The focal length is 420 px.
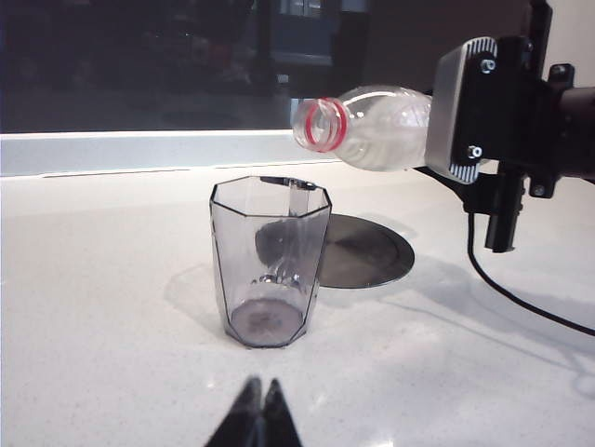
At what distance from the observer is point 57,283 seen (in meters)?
0.346

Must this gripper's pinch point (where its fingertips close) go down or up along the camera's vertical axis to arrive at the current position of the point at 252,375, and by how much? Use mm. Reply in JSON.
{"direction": "down", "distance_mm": 58}

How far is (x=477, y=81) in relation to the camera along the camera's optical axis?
9.28 inches

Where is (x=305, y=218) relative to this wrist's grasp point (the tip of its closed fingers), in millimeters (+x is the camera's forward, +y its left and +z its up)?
(156, -9, 42)

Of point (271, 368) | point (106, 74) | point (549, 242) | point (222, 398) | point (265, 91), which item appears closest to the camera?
point (222, 398)

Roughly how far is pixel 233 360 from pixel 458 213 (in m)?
0.393

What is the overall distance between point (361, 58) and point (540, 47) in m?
0.484

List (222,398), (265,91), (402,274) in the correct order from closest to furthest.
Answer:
1. (222,398)
2. (402,274)
3. (265,91)

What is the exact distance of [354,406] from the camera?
0.251 meters

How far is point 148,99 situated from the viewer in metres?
0.606

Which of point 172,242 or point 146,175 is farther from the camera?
point 146,175

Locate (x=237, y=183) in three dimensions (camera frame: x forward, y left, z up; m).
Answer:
(0.295, 0.048, 0.028)

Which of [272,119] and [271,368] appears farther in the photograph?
[272,119]

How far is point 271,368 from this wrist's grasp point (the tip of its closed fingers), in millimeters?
189

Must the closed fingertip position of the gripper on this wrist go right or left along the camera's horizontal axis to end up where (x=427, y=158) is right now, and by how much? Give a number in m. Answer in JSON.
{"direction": "right", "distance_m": 0.086}

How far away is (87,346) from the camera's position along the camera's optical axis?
0.923ft

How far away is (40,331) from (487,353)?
31.4 cm

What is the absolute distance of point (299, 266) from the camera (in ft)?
0.882

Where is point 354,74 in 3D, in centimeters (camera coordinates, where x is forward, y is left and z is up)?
(72.3, -8.4, 25.7)

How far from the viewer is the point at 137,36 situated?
22.41 inches

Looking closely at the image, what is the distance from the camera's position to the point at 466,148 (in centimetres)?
24.4

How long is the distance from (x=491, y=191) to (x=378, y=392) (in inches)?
6.39

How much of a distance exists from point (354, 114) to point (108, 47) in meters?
0.440

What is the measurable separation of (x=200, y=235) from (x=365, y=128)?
0.239 metres

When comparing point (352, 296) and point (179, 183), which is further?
point (179, 183)

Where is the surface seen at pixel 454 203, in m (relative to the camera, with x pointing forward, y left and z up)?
(0.596, -0.210, 0.030)

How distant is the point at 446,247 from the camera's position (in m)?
0.463
